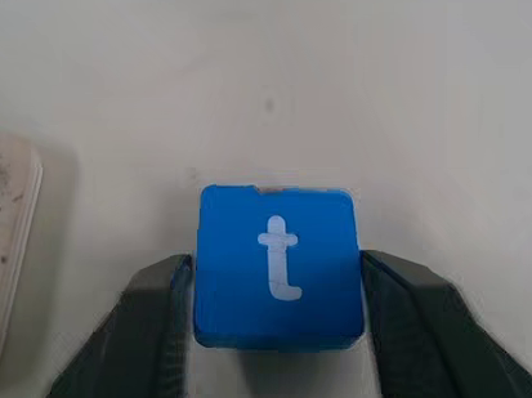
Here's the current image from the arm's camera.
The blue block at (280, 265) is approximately 0.032 m in width.
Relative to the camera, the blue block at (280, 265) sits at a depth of 0.099 m.
